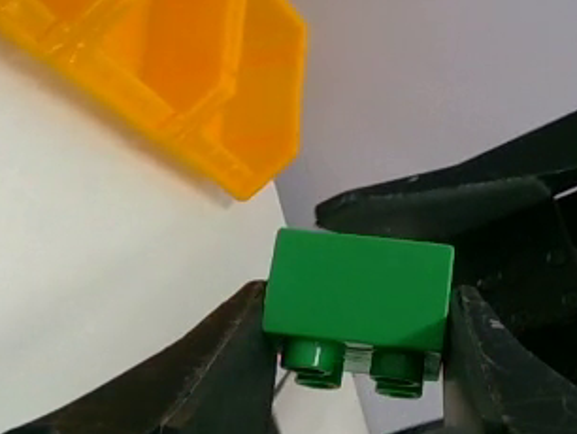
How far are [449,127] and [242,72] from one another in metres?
0.218

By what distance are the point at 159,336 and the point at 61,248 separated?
120 mm

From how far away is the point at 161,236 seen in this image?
1.986 ft

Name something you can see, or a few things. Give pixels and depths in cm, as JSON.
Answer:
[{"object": "green brick", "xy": [359, 289], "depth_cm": 12.5}]

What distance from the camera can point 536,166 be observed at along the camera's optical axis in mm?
209

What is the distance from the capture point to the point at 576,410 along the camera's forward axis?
0.081 m

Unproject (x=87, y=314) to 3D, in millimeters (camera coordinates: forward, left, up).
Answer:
(524, 136, -67)

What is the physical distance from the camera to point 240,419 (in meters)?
0.110

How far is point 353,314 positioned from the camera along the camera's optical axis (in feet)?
0.408

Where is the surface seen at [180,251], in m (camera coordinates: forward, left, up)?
(0.624, 0.088, -0.029)

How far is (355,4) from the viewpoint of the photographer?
740mm

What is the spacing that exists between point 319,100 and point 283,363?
682mm

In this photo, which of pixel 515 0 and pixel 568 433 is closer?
pixel 568 433

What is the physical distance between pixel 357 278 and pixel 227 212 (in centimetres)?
57.4

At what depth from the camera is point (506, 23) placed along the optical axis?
2.256 ft

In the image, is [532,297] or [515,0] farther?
[515,0]

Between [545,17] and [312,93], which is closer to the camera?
[545,17]

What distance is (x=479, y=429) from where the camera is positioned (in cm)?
7.7
